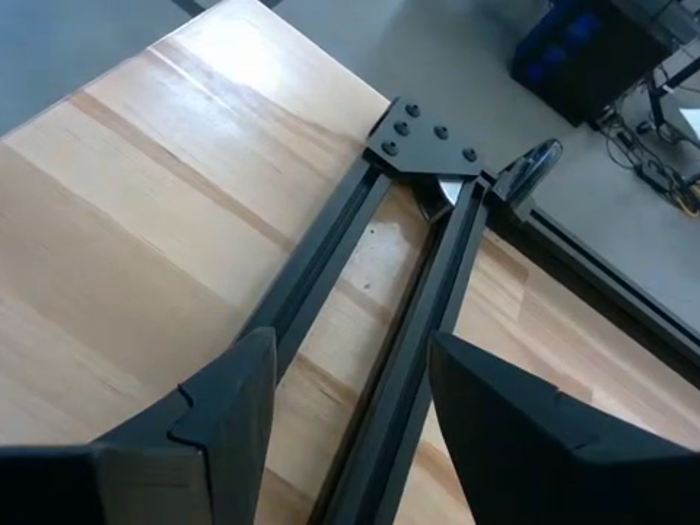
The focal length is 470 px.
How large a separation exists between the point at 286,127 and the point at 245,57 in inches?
2.01

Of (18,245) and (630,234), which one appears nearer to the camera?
(18,245)

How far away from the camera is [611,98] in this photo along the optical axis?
209.6 centimetres

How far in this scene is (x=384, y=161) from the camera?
0.823 ft

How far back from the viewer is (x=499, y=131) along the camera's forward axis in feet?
6.02

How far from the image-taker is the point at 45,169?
0.19m

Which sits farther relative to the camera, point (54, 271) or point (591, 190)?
point (591, 190)

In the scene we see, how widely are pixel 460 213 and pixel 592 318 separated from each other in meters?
0.11

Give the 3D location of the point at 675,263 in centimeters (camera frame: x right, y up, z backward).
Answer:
(125.4, -0.3, -192.1)

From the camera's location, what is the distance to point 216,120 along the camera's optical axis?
238 millimetres

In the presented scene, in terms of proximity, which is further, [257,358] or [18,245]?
[18,245]

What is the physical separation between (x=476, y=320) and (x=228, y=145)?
0.520 ft

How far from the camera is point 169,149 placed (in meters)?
0.22

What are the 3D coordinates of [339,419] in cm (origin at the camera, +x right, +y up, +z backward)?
(-0.5, -6.6, -19.9)

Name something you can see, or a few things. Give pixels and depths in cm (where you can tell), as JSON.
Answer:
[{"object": "frame rails", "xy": [419, 315]}, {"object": "bare wooden table", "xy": [59, 250], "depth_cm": 17.7}]

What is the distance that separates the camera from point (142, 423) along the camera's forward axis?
6.1 centimetres

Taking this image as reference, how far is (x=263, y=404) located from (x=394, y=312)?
0.15 metres

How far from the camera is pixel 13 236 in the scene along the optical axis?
17.2cm
